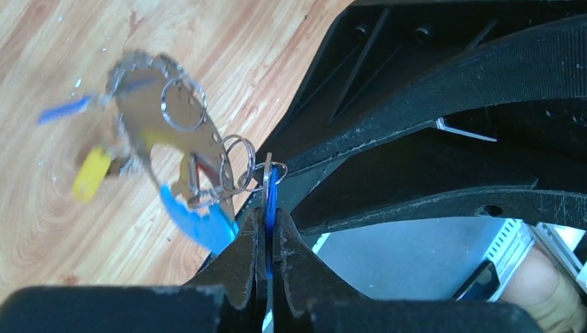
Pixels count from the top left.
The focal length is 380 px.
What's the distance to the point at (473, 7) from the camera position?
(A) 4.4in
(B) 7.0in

(A)

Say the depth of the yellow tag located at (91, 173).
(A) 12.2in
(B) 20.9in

(A)

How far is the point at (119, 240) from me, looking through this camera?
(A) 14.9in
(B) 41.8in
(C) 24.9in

(A)

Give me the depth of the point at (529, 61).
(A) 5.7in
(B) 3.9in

(B)

